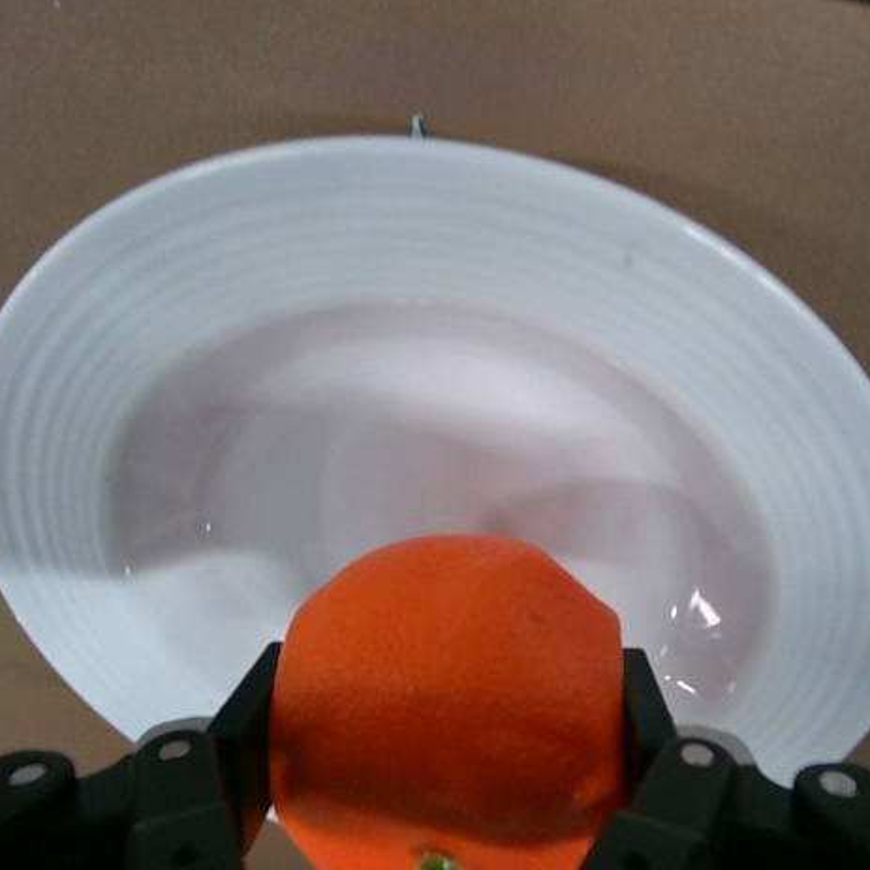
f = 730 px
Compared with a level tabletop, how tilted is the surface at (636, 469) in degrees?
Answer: 13°
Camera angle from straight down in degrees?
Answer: 35°
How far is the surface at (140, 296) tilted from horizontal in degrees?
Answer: 14°
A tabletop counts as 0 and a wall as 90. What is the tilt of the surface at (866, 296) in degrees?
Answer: 0°
